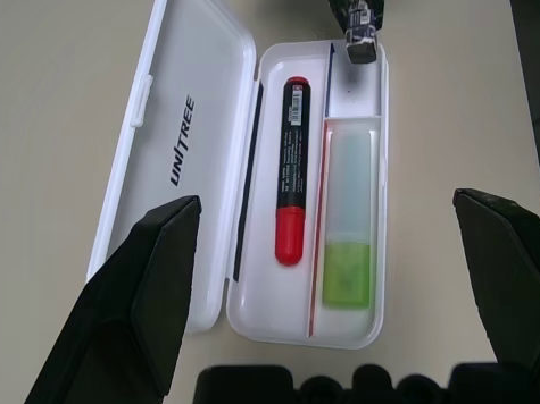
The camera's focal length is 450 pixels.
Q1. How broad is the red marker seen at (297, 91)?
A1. Best guess: 1.7 cm.

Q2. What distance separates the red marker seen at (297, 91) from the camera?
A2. Roughly 29.5 cm from the viewpoint.

